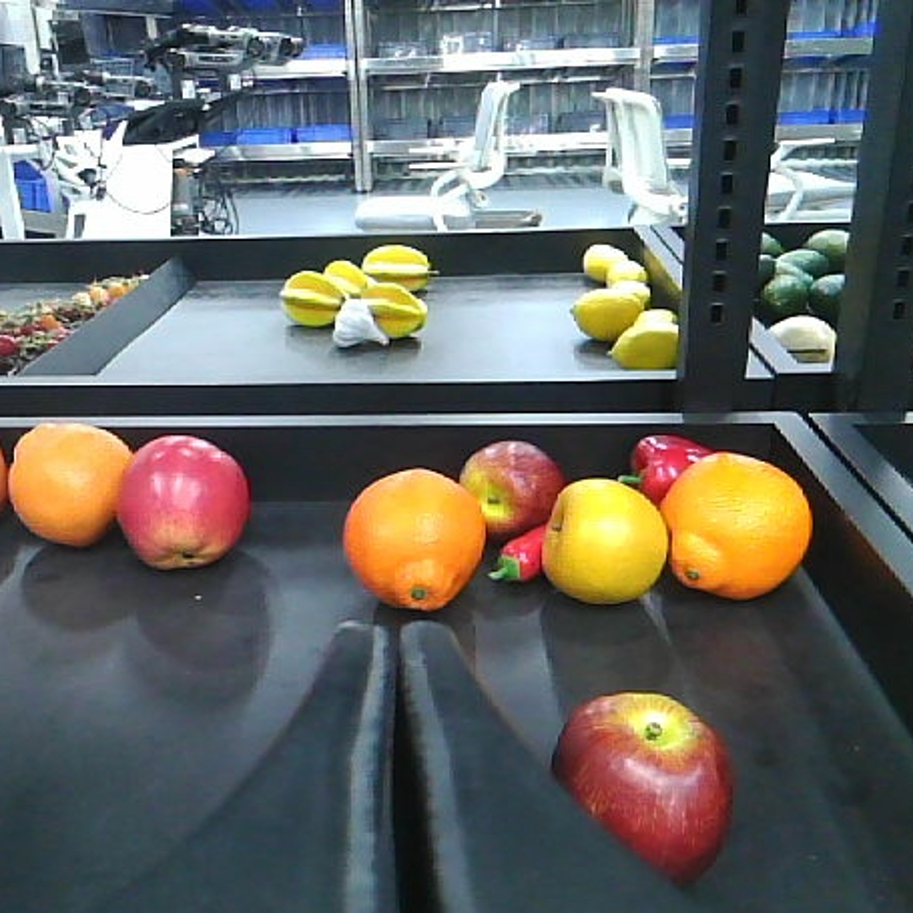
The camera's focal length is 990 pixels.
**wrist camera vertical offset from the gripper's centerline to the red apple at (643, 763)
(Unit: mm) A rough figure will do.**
Nudge it 202 mm down.

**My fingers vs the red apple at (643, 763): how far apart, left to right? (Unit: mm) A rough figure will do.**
For the red apple at (643, 763): 102 mm right.

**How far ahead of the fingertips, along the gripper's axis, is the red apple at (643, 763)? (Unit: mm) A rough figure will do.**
Approx. 242 mm.

